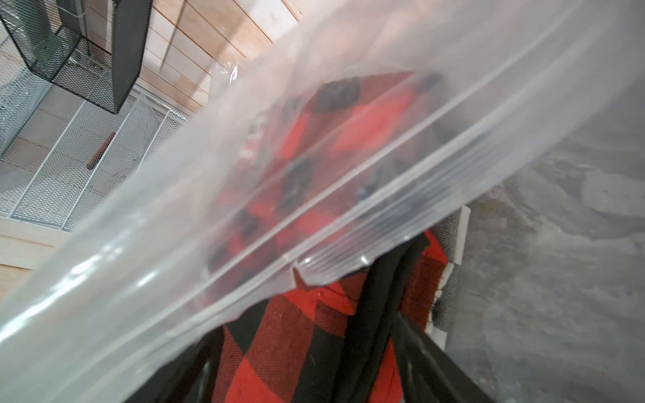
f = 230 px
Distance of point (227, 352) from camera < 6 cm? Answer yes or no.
no
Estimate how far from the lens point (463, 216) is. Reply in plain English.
I'd say 15.5 cm.
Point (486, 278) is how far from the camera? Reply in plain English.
Depth: 13.5 cm.
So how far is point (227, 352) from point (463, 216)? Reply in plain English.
Straight line: 17.2 cm.
